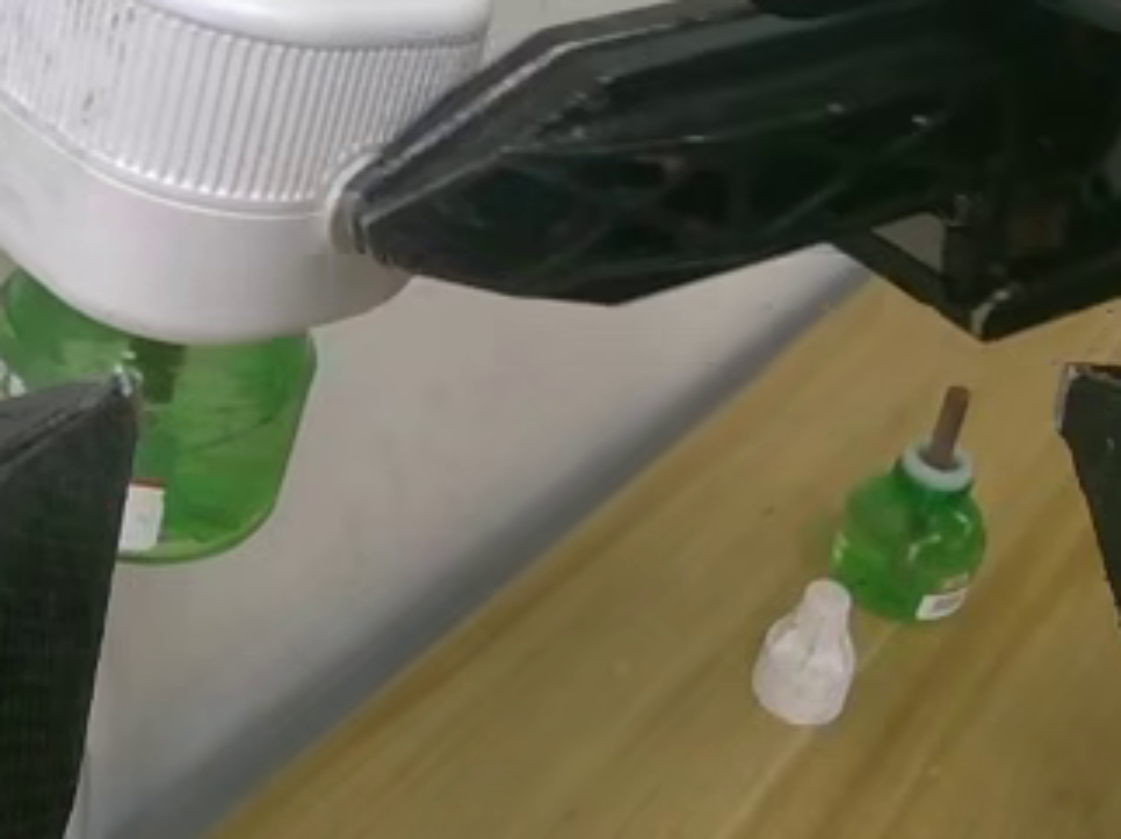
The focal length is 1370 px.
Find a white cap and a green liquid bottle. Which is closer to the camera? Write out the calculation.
White cap: pixel (805, 659), depth ~ 37.4 cm
Green liquid bottle: pixel (168, 436), depth ~ 16.9 cm
Comparison: 16.9 < 37.4
Closer: green liquid bottle
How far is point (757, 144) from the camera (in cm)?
13.4
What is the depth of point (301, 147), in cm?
13.2
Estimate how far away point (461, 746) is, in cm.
36.7
